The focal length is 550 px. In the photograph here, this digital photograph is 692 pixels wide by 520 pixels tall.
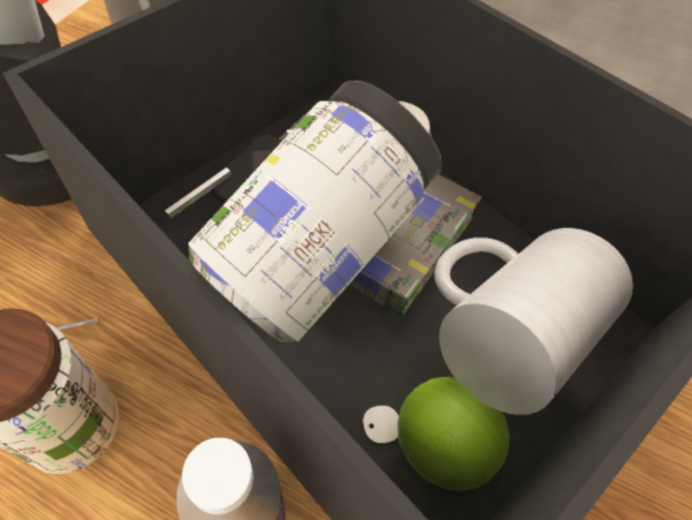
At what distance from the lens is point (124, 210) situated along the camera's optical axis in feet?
0.96

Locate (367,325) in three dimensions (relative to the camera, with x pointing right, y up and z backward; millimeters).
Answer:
(17, -53, -447)

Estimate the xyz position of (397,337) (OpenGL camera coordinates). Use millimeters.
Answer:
(41, -62, -443)

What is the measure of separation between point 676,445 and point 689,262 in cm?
13.3

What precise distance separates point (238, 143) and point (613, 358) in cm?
38.6

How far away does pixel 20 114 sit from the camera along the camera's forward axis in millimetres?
421

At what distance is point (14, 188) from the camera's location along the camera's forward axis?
0.47m

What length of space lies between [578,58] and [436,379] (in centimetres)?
23.7

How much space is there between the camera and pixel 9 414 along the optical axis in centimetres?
27.8

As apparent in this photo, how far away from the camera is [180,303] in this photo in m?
0.33

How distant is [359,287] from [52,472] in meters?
0.26

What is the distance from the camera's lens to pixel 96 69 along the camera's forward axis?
38.2 cm

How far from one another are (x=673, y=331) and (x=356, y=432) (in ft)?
0.71

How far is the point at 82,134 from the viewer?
0.41 m

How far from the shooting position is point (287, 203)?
260 mm

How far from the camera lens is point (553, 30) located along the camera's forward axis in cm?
63.6

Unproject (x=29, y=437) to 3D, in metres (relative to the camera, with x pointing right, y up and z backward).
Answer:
(-0.180, -0.101, -0.302)
